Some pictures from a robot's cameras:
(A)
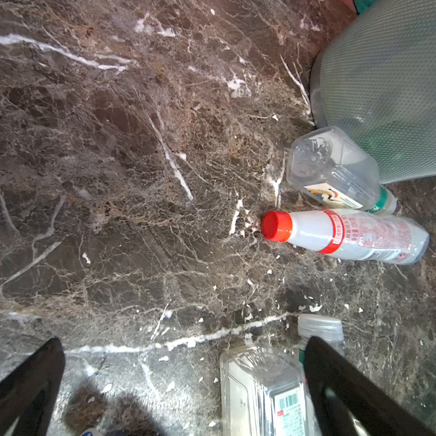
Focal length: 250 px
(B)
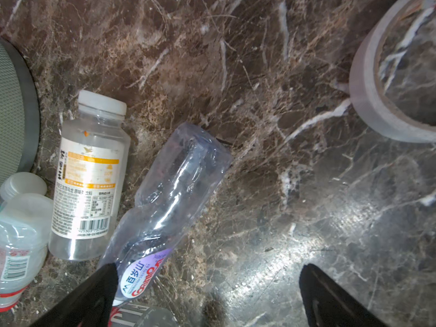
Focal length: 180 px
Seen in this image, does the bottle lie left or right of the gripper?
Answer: left
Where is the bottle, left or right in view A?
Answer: right
